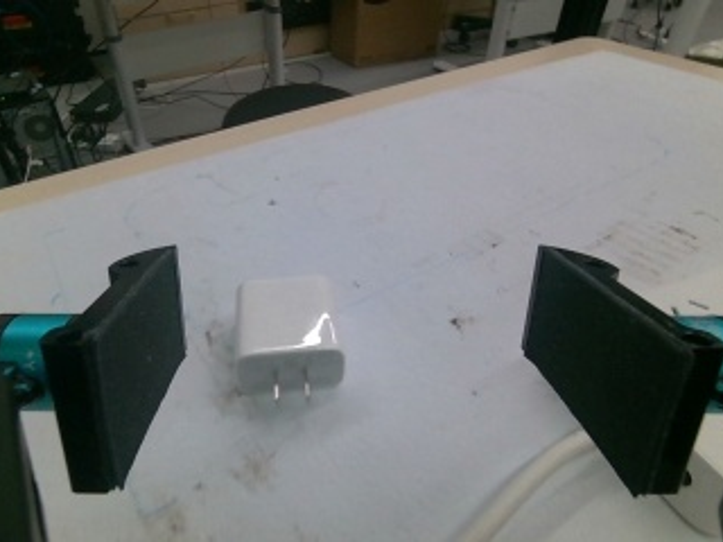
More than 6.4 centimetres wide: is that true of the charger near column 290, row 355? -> nope
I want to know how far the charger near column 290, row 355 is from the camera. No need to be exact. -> 21 centimetres from the camera.
